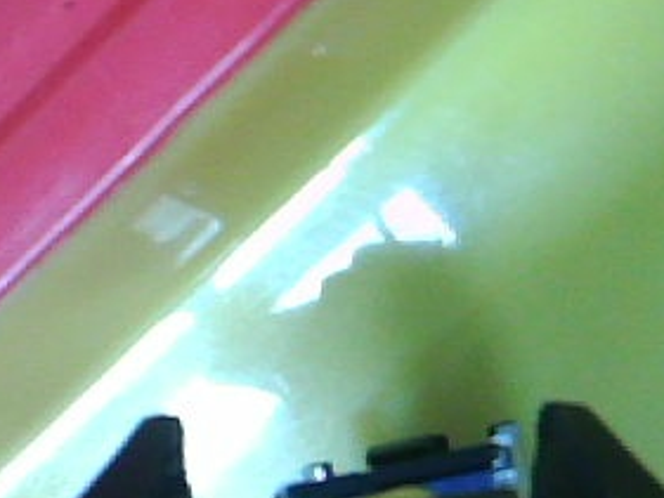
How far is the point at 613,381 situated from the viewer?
0.160 metres

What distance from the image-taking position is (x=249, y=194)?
16.0 centimetres

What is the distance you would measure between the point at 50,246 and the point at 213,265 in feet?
0.104

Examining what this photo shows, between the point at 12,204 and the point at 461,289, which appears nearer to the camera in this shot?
the point at 12,204

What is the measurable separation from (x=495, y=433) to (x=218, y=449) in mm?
40

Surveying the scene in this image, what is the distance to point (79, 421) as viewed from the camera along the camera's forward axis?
175mm

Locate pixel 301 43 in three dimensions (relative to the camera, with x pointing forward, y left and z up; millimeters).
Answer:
(138, 4, 25)

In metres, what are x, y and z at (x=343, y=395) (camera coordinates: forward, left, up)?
(0.168, -0.002, -0.021)

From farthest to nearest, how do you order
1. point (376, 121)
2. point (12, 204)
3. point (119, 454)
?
point (376, 121) → point (12, 204) → point (119, 454)

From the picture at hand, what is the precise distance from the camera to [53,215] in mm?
139

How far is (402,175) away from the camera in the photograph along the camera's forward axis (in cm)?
16.2

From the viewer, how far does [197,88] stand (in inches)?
5.30

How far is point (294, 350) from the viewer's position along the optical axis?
6.62 inches

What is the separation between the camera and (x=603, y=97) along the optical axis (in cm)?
15.6

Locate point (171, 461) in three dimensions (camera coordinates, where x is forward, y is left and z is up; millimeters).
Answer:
(103, 14, -18)

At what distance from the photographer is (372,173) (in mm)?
163

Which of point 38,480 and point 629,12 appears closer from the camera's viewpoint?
point 629,12

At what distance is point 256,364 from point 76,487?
33mm

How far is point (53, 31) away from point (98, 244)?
0.039 metres

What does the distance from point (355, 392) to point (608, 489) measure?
0.075 meters

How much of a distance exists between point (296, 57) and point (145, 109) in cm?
1.9

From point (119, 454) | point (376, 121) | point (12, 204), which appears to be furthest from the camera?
point (376, 121)
